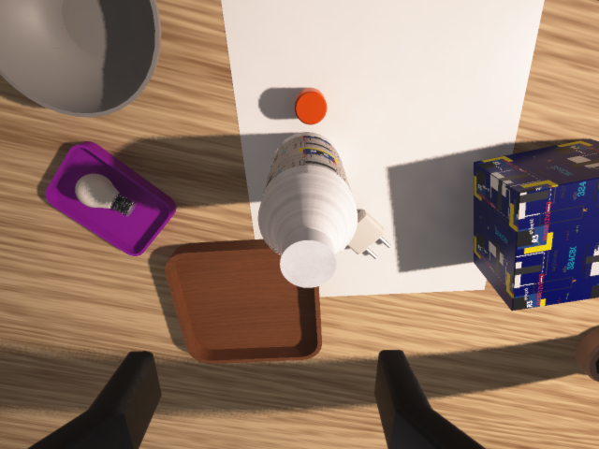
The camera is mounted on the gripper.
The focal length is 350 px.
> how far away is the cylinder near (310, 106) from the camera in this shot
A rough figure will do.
11 inches.
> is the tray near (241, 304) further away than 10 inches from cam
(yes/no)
Yes.
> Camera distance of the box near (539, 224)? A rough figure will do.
11 inches.
